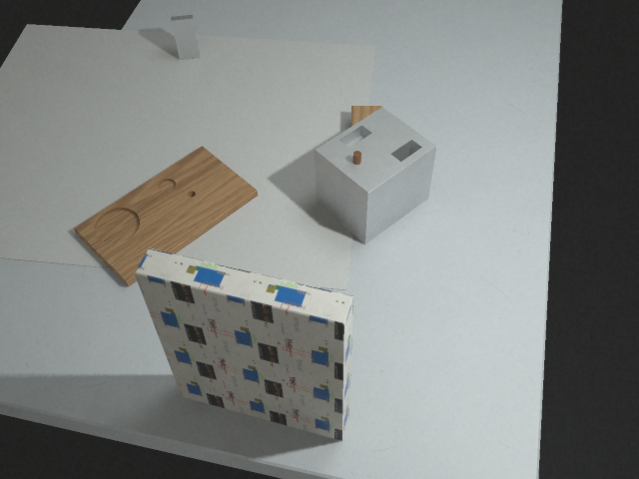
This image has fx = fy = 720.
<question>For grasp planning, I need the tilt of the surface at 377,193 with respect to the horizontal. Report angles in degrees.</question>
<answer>89</answer>
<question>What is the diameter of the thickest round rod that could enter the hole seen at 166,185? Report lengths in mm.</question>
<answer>18</answer>
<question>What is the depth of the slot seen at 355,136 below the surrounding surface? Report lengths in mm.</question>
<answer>13</answer>
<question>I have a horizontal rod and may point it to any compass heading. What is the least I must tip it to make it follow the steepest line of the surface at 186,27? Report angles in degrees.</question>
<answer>90</answer>
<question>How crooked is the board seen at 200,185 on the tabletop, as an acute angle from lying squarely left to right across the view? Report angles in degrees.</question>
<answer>44</answer>
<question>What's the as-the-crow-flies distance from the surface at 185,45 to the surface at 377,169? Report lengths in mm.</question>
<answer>337</answer>
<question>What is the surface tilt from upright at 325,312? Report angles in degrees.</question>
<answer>89</answer>
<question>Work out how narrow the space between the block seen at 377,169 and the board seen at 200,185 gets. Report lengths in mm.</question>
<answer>60</answer>
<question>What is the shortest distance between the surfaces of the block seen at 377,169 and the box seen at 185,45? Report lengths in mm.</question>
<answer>267</answer>
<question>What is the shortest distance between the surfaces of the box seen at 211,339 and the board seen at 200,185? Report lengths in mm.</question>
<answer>113</answer>
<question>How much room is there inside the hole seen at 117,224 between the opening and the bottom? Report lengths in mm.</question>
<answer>5</answer>
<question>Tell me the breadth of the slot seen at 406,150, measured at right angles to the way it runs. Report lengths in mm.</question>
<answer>14</answer>
